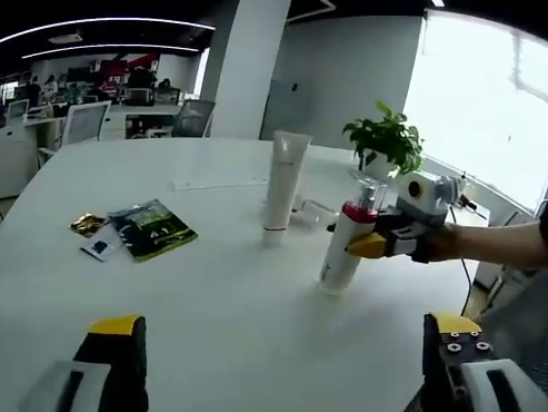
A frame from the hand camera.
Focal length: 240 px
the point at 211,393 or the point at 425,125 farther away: The point at 425,125.
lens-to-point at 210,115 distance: 2.00 m.
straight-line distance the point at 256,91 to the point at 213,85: 0.57 m.
